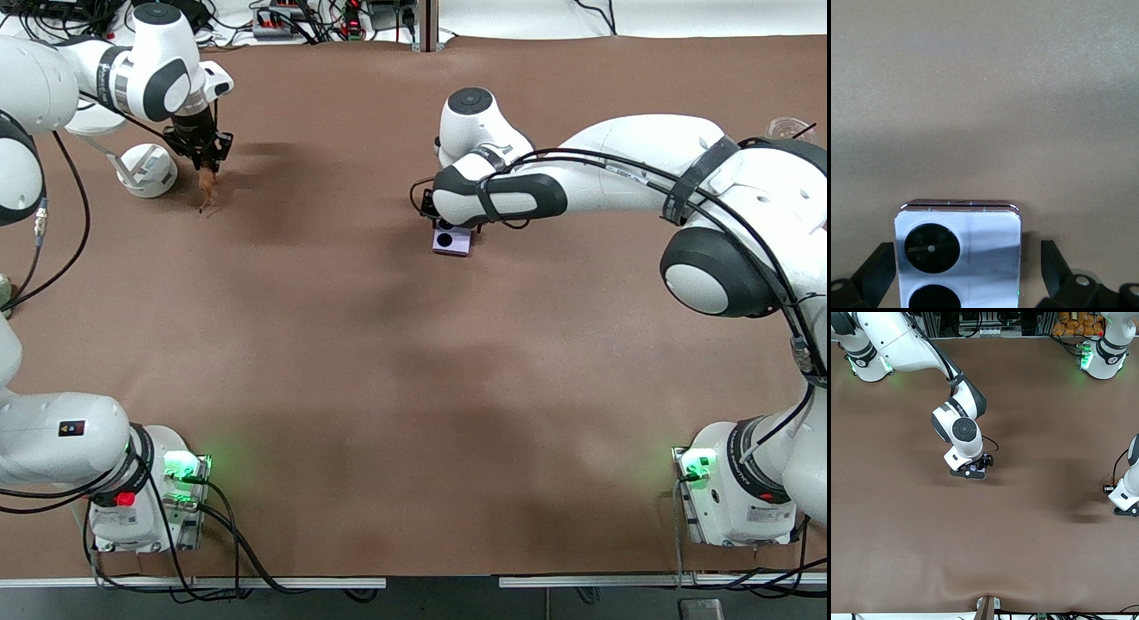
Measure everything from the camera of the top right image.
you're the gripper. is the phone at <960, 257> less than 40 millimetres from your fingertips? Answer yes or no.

yes

